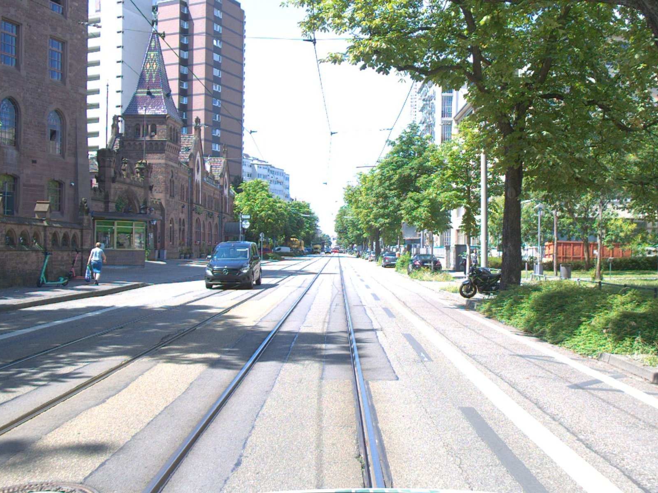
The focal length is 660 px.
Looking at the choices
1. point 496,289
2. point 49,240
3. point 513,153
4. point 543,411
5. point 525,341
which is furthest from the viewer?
point 49,240

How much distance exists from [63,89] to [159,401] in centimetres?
3512

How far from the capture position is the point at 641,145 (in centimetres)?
2057

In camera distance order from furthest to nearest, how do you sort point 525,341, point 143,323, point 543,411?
point 143,323 → point 525,341 → point 543,411

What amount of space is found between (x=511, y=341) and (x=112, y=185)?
134 ft

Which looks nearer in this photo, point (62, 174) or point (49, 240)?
point (49, 240)

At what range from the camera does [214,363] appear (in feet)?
29.6

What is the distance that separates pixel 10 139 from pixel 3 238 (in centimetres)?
1527

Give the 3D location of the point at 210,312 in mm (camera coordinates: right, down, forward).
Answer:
(-2895, 1550, 16410)

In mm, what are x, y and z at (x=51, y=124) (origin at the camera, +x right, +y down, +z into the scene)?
(-15395, -6481, 37368)

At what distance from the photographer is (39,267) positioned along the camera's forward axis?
24.3 meters

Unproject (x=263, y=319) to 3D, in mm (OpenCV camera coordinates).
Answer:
(-1472, 1559, 15069)

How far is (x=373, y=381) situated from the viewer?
26.3 feet

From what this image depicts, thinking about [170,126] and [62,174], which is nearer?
[62,174]

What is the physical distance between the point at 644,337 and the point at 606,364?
2.97ft

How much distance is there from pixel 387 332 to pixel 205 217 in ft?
210

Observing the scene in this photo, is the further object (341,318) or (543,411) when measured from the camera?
(341,318)

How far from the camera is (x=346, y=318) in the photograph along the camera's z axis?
15.5 m

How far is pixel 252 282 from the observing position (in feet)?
86.6

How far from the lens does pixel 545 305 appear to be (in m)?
14.4

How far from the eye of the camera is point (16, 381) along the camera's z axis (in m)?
7.69

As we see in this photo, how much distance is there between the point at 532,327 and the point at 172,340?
296 inches

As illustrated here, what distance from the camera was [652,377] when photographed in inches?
346
